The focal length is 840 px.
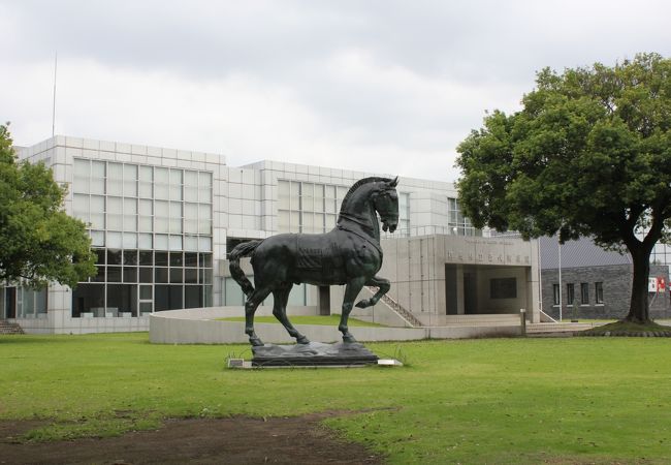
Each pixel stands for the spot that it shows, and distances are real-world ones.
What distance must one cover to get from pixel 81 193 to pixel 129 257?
18.4ft

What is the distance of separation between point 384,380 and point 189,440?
268 inches

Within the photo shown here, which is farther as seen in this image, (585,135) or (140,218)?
(140,218)

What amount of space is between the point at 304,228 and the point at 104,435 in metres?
57.6

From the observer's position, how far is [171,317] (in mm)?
38375

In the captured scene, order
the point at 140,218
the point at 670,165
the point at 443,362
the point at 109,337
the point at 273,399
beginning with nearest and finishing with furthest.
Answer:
the point at 273,399 < the point at 443,362 < the point at 670,165 < the point at 109,337 < the point at 140,218

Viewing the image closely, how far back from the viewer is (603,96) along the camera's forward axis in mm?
39906

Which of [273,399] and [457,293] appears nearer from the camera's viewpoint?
[273,399]

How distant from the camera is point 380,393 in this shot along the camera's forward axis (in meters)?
14.5

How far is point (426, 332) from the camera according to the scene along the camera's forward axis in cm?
3803

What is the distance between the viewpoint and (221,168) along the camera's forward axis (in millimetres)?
64375

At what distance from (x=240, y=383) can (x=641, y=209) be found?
1073 inches

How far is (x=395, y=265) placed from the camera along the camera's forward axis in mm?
45156

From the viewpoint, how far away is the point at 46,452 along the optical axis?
9664 mm

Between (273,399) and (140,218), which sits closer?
(273,399)

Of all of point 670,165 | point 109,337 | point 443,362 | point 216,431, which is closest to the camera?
point 216,431

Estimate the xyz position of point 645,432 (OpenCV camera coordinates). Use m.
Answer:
(3.73, 2.40, 10.09)

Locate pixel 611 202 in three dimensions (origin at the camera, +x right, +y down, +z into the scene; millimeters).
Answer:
(11924, -1315, 36250)

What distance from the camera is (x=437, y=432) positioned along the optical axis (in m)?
10.4

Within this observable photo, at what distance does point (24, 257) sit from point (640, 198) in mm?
27113

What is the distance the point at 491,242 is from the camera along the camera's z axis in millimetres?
46469

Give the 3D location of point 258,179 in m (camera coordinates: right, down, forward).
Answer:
(-6.11, -4.22, 66.69)

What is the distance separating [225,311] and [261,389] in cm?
3271
